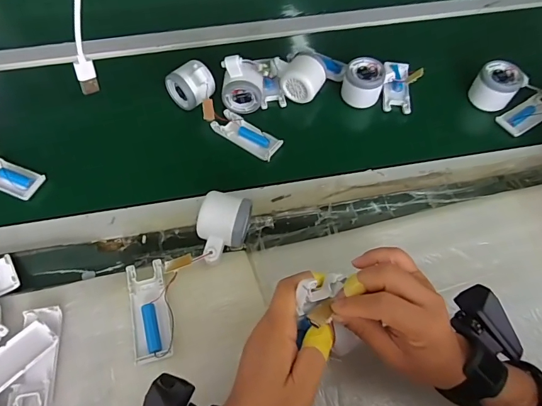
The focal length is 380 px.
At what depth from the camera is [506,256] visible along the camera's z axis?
18.35 inches

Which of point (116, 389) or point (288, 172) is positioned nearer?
point (116, 389)

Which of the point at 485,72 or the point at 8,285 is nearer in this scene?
the point at 8,285

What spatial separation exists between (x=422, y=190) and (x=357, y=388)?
0.854ft

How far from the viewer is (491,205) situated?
499 millimetres

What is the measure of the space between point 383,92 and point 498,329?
37.4 cm

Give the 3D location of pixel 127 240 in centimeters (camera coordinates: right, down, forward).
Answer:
(-17.6, 4.6, 46.9)

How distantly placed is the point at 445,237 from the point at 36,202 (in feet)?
1.736

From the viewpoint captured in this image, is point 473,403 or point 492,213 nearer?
point 473,403

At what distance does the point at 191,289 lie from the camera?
0.424m

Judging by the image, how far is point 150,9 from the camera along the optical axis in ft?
2.585

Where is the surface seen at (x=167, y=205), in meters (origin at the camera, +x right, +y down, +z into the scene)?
(-0.135, 0.002, 0.497)

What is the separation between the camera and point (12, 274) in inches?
17.07

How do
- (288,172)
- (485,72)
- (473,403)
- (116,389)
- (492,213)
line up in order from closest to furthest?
(473,403)
(116,389)
(492,213)
(485,72)
(288,172)

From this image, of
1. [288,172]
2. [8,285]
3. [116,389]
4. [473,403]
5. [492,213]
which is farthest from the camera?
[288,172]

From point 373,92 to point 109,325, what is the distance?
0.479 m

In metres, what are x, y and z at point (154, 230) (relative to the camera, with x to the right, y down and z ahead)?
(-0.146, 0.034, 0.479)

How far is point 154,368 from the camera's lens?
0.385m

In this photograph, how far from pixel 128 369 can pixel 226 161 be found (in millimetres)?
356

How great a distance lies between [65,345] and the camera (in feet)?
1.334

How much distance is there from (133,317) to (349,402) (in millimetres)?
240

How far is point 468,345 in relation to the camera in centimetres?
33.6

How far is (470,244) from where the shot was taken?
1.542ft
